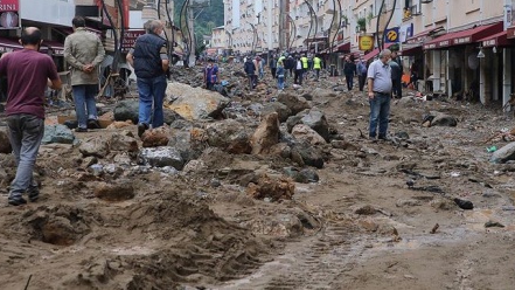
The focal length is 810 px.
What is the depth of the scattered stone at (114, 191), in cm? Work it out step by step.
Opposite edges: (94, 192), (134, 190)
True span ~ 38.0 cm
Span in pixels = sqrt((134 - 94)**2 + (192 - 190)**2) = 40 px
Distance from the camera = focal length * true span / span in pixels = 810 * 38.0 / 40 = 769.5 cm
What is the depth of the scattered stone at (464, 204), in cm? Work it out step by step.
Opposite edges: (453, 201), (474, 206)
True span ~ 22.0 cm
Span in pixels = sqrt((474 - 453)**2 + (206 - 201)**2) = 22 px
Distance from the camera = focal length * true span / span in pixels = 810 * 22.0 / 22 = 810.0 cm
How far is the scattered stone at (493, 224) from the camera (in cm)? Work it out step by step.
Opposite edges: (484, 225), (504, 225)
True span ~ 18.9 cm
Span in pixels = 504 - 484 = 20 px
Distance from the camera = focal length * true span / span in pixels = 810 * 18.9 / 20 = 765.4 cm
